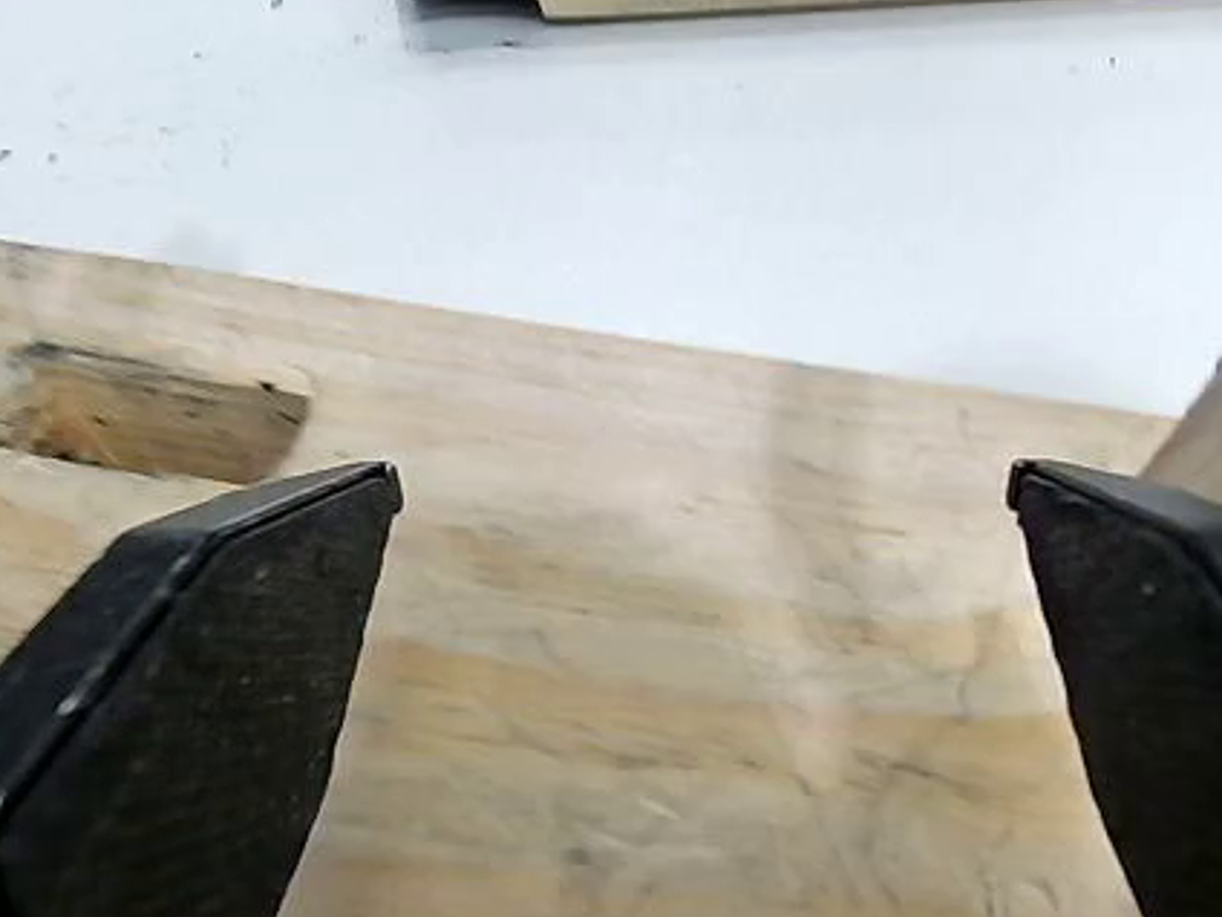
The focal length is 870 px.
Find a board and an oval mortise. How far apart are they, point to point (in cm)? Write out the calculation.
Board: pixel (710, 785), depth ≈ 10.5 cm
Oval mortise: pixel (82, 408), depth ≈ 13.2 cm
Offset across the image ≈ 10.5 cm
Depth offset = 13.2 − 10.5 = 2.7 cm
Distance = √(offset across the image² + depth offset²) = √(10.5² + 2.7²) = 10.8 cm
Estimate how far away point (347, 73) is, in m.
0.187
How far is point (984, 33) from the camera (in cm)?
20.2
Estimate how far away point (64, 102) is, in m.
0.179
